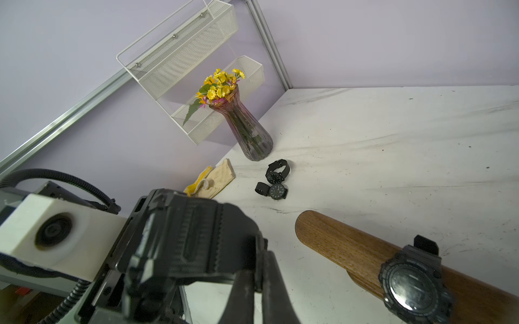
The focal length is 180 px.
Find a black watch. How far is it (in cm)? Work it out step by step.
Location: (276, 178)
Edges: (266, 177), (289, 166)
Size in the image = √((289 - 266)² + (177 - 166)²) = 25 px
True size ≈ 6.5 cm
Depth = focal length × true size / size in the image = 180 × 6.5 / 25 = 46.8 cm
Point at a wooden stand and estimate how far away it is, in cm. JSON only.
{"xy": [354, 249], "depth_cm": 22.2}
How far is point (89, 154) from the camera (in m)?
0.541
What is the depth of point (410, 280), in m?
0.171
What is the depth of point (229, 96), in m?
0.473
